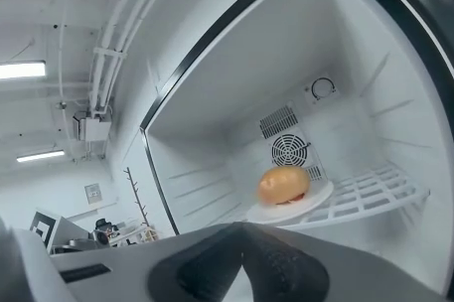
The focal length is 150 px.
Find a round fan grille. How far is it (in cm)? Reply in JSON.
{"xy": [289, 147], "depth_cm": 32.7}
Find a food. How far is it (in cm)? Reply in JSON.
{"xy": [282, 185], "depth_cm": 22.8}
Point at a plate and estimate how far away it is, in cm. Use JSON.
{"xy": [262, 215], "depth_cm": 23.9}
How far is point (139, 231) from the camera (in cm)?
206.1
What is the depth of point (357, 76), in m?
0.184
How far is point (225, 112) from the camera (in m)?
0.337
